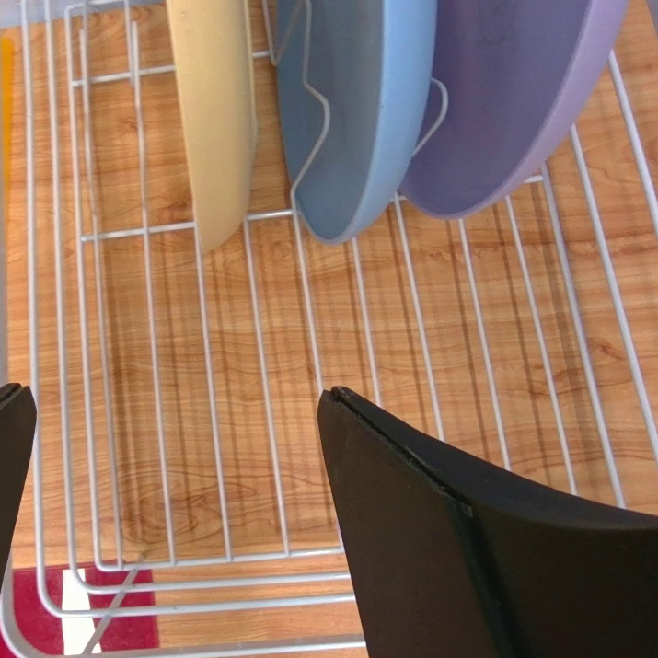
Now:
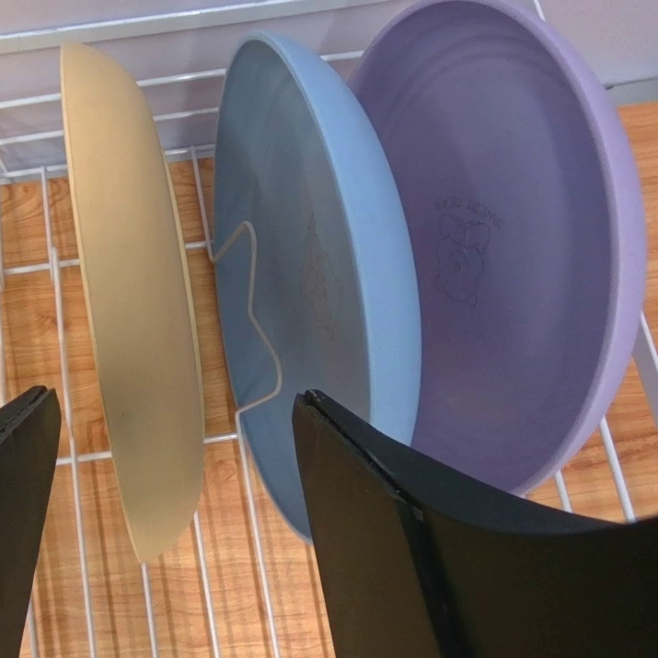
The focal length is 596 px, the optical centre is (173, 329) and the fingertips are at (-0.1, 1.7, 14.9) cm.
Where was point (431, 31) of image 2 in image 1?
out of view
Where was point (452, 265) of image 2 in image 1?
[492, 9]
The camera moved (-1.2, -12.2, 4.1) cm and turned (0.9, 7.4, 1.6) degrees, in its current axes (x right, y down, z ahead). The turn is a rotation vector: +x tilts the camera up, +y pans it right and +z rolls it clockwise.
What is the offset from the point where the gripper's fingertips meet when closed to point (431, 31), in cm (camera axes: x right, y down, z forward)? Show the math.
In image 1: out of view, so can't triangulate
Estimated depth ≈ 22.8 cm
Right of the camera ≈ 10.0 cm
Down from the camera ≈ -11.5 cm
Offset = (right, down, depth) - fingertips = (10.0, -11.5, 22.8) - (-0.1, 1.7, 14.9) = (10.1, -13.2, 7.9) cm
Between the fingers? no
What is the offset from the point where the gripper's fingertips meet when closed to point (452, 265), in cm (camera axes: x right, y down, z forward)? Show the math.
In image 1: (492, 9)
Lens distortion: small
Without the rotation = (492, 9) rotated by (-0.9, -7.4, -1.6) degrees = (389, 31)
Disparity in y = 31 - 265 = -234 px
Pixels from centre = 31 - 329 = -298 px
Depth = (focal length × move down - pixels from centre × move ahead) / disparity = (596 × (-12.2) - (-298) × 4.1) / (-234) = (-7271.2 - (-1221.8)) / (-234) = -6049.4 / (-234) = 25.9 cm
Right of the camera = (x - centre x) × depth / focal length = (452 - 173) × 25.9 / 596 = 12.1 cm
Down from the camera = (y - centre y) × depth / focal length = (265 - 329) × 25.9 / 596 = -2.8 cm
Offset = (right, down, depth) - fingertips = (12.1, -2.8, 25.9) - (-0.1, 1.7, 14.9) = (12.2, -4.5, 11.0) cm
Between the fingers? no
